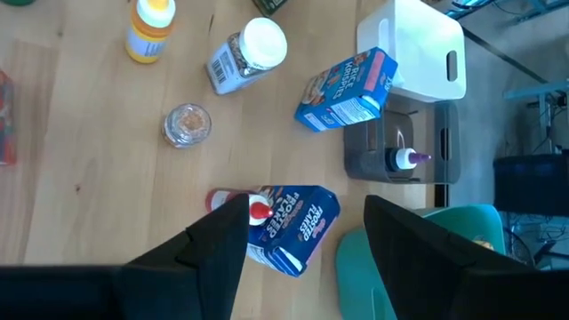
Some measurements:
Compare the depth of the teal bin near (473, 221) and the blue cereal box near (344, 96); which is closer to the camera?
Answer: the blue cereal box
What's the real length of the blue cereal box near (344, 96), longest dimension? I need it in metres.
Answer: approximately 0.136 m
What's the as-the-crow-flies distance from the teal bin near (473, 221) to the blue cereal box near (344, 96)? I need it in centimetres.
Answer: approximately 34.1 cm
